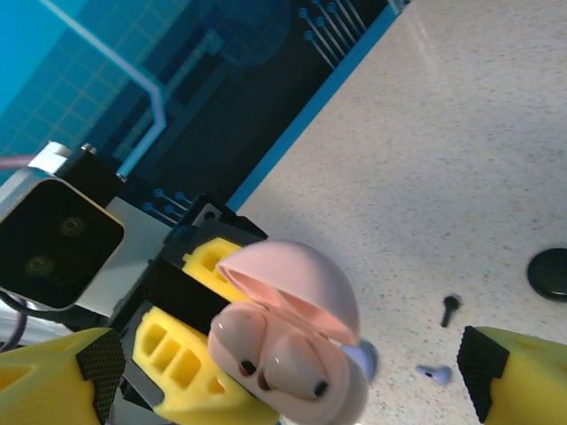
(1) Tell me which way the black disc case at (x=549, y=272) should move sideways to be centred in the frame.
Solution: Left.
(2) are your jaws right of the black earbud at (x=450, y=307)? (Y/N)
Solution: N.
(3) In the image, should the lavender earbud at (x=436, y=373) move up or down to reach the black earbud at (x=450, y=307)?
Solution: Up.
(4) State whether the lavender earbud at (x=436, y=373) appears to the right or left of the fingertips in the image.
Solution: Right.
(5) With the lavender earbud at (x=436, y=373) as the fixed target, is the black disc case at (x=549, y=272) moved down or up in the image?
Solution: Down.
